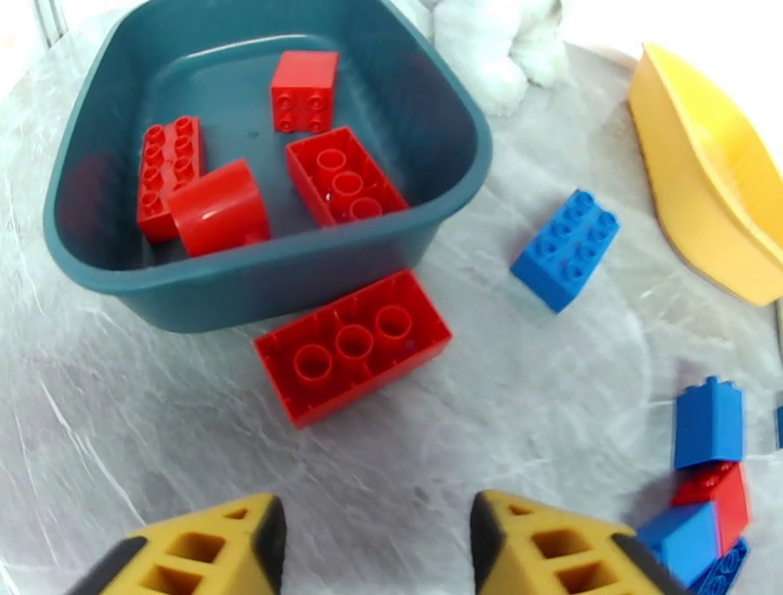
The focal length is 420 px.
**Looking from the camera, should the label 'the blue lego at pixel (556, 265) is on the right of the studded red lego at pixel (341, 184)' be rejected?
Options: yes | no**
no

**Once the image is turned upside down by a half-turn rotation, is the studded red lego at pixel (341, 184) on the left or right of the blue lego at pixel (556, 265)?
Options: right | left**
right

